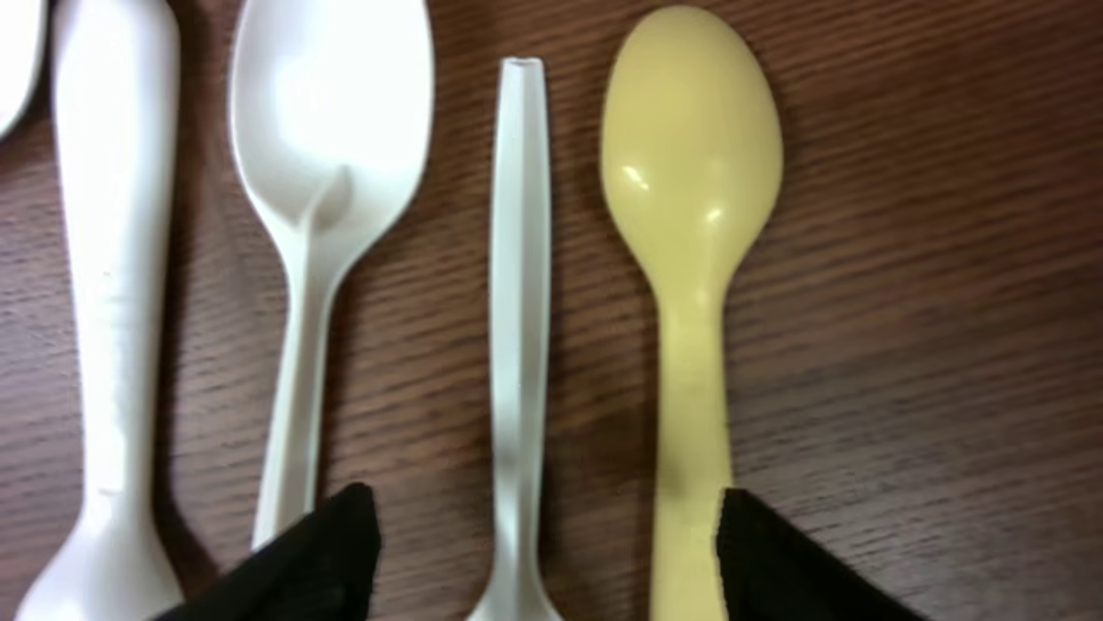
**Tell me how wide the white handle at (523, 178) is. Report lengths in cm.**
Roughly 1.1 cm.

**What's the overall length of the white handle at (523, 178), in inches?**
Roughly 4.0 in.

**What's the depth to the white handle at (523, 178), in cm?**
Roughly 11.1 cm.

